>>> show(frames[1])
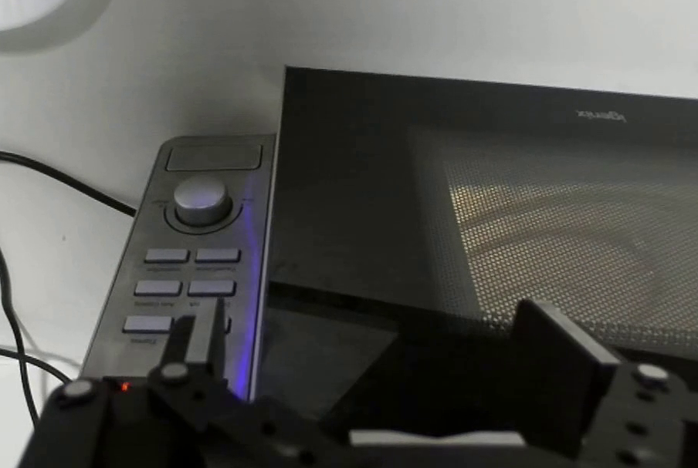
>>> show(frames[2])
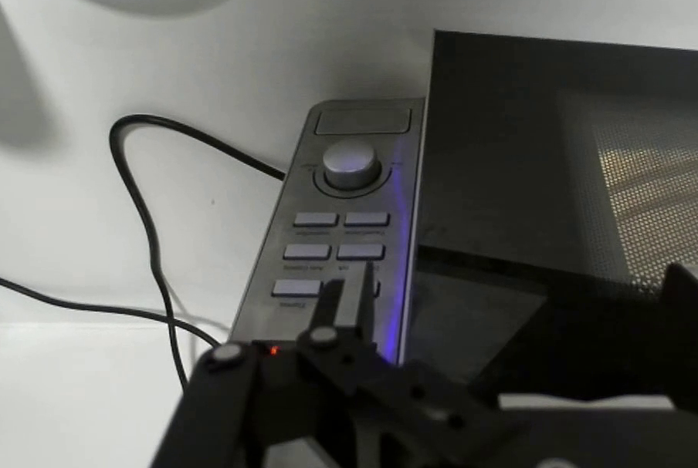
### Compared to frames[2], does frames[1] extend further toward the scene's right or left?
right

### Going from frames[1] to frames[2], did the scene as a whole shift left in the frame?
no

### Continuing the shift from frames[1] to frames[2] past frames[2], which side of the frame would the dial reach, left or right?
right

